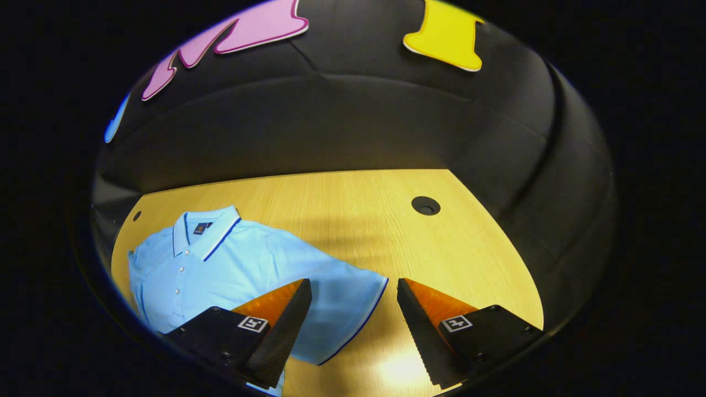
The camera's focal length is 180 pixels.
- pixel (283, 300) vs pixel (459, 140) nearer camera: pixel (283, 300)
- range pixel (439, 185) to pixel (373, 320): 31.8 cm
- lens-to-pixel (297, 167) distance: 36.7 cm
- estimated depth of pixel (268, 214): 27.4 cm
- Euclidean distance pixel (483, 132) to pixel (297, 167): 44.7 cm
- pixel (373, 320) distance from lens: 14.5 cm
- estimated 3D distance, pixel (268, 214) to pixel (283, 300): 20.6 cm
